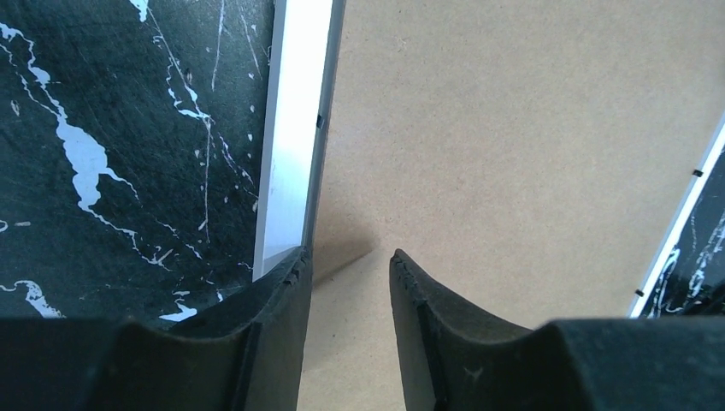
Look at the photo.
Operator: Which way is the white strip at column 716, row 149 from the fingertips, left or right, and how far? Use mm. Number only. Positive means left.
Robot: -276
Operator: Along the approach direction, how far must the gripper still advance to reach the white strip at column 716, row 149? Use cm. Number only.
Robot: 13.0
